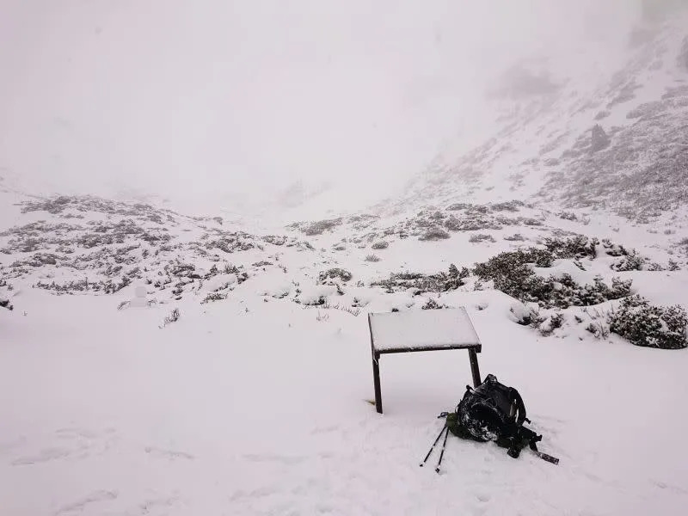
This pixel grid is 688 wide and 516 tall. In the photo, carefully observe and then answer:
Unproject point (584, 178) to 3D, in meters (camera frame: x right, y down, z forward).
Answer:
(22.67, -7.50, 31.45)

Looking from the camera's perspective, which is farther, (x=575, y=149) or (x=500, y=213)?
(x=575, y=149)

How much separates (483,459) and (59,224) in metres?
27.9

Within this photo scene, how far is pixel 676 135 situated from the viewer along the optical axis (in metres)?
30.7

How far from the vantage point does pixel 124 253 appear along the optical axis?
672 inches

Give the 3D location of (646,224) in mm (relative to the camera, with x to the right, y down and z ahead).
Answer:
(17531, -1970, 19344)

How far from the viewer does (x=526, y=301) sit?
8.48 m

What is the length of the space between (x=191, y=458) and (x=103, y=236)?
21.0m

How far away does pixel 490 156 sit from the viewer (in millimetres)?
50938

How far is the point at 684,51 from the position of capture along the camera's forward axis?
143 ft

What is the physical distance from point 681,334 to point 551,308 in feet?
8.37

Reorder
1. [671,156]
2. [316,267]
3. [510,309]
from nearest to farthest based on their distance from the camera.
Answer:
1. [510,309]
2. [316,267]
3. [671,156]

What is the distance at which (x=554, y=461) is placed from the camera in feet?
10.7

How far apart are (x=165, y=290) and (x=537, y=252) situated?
13203 millimetres

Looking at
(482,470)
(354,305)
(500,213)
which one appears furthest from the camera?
(500,213)

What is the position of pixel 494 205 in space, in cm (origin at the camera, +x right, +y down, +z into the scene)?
(1159, -406, 2561)

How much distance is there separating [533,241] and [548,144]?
35541 mm

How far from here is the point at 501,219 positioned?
21.1 meters

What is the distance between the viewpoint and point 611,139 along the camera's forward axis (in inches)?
1428

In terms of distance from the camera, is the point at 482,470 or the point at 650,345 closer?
the point at 482,470

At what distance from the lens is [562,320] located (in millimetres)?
6562

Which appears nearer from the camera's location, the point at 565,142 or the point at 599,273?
the point at 599,273

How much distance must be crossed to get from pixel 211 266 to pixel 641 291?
1494 centimetres
